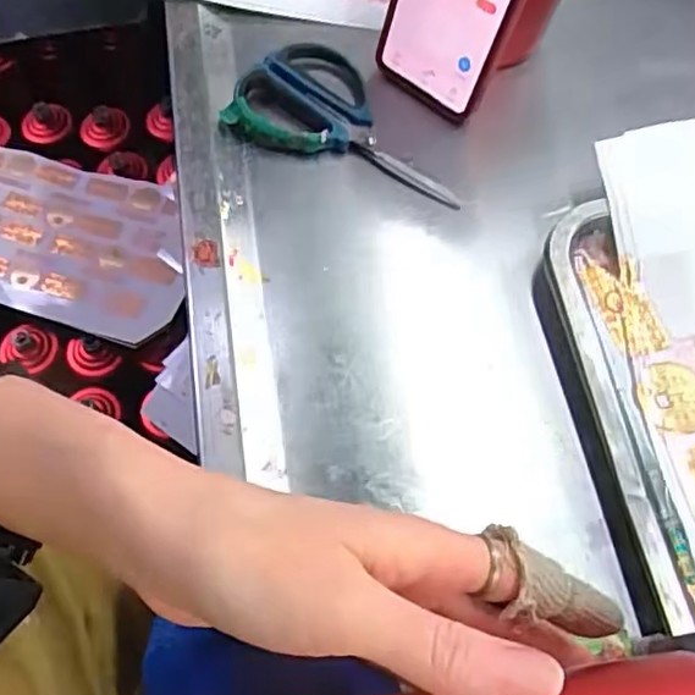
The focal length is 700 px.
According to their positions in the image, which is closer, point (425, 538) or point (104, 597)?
point (425, 538)

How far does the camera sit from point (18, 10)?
1.04 metres

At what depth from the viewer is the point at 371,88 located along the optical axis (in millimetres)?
519

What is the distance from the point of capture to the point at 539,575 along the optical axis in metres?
0.24

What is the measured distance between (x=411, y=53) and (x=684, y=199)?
19.6 cm

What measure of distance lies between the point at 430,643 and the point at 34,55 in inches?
48.04

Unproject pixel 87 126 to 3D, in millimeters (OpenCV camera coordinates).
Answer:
(-384, -320, 1019)

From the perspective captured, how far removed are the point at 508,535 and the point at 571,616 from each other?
0.119ft

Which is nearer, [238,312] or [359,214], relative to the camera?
[238,312]

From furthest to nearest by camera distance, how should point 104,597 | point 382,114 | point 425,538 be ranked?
1. point 382,114
2. point 104,597
3. point 425,538

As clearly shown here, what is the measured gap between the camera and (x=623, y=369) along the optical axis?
1.321 ft

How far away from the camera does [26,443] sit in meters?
0.23

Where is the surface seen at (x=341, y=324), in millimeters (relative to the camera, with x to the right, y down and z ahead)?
(-6, -12, 411)

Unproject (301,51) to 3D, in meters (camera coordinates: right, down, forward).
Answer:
(-0.035, -0.203, 0.504)

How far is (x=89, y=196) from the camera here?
36.67 inches

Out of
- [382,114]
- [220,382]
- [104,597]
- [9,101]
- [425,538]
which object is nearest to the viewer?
[425,538]

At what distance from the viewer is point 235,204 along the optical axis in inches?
17.42

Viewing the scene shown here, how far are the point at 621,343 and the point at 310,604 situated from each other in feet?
0.94

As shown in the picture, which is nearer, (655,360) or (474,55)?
(655,360)

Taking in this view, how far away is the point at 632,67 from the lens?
1.746ft

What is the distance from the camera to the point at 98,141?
103.6 centimetres

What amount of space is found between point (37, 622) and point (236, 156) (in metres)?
0.31

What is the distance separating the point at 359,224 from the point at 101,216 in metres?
0.59
